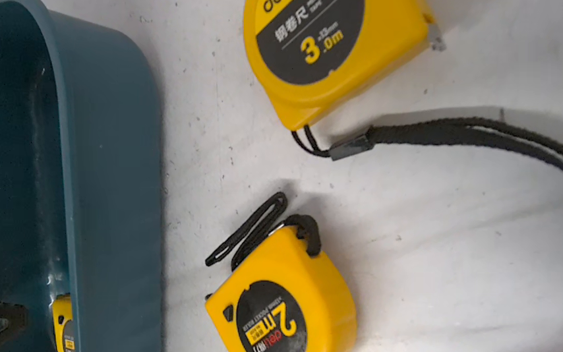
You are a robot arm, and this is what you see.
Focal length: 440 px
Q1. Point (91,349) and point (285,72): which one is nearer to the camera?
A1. point (285,72)

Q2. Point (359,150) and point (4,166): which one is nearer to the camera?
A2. point (359,150)

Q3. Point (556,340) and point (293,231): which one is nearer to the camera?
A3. point (556,340)

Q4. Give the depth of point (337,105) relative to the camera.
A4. approximately 16.6 centimeters

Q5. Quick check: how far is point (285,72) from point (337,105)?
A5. approximately 2.1 centimeters

